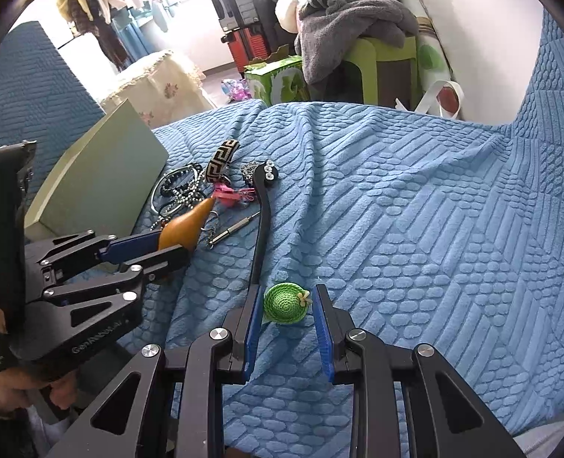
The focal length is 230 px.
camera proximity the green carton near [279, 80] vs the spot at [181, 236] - the spot at [181, 236]
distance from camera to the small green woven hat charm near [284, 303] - 4.7 in
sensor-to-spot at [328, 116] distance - 9.5 in
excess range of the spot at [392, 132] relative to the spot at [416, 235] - 2.4 in
